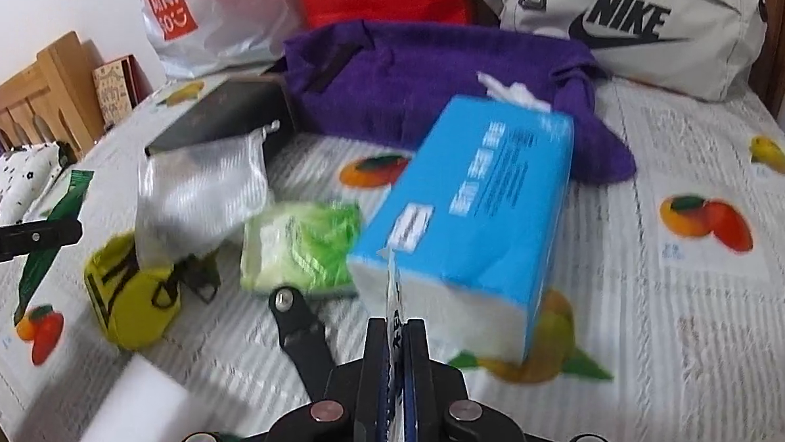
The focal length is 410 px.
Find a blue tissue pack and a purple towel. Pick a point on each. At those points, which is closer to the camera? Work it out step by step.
Blue tissue pack: pixel (469, 220), depth ≈ 18.6 cm
Purple towel: pixel (366, 81), depth ≈ 42.5 cm
Depths: 18.6 < 42.5
Closer to the camera: blue tissue pack
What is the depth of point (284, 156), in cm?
35.2
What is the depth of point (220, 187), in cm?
25.2
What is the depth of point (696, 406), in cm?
15.1
